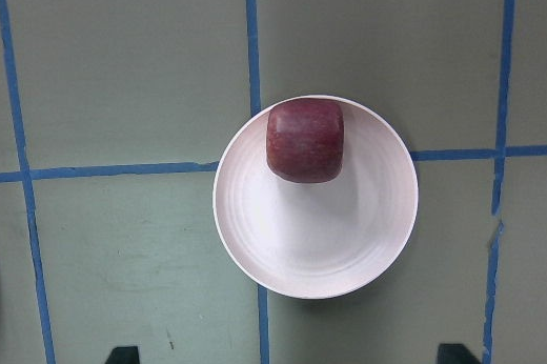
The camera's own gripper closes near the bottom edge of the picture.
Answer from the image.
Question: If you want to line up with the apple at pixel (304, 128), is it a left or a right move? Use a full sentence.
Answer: Relative to the gripper, the apple at pixel (304, 128) is on the right.

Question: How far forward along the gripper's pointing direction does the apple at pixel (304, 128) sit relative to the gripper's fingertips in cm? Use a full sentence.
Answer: The fingertips would come level with the apple at pixel (304, 128) after a forward move of 27.0 centimeters.

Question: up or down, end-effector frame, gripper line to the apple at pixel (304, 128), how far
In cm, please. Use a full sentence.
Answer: To bring the jaws onto the apple at pixel (304, 128) vertically in the wrist view, the gripper should travel 7.5 centimeters up.

